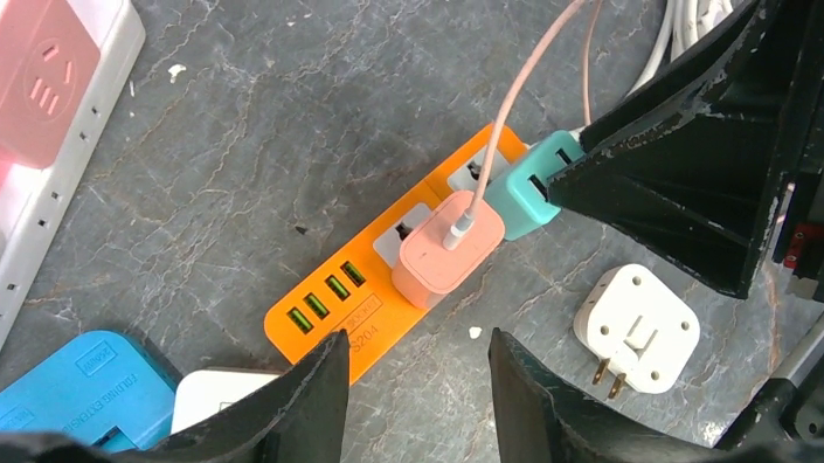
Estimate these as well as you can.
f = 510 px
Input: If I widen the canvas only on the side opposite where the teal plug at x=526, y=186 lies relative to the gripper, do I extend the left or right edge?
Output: Left.
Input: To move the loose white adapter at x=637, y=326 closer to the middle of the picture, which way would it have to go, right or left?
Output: Left.
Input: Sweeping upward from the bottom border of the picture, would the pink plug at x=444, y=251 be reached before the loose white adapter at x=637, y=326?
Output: No.
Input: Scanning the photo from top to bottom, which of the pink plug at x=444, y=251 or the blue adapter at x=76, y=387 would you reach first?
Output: The pink plug.
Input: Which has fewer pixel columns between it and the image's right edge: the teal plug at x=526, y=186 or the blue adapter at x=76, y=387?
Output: The teal plug.
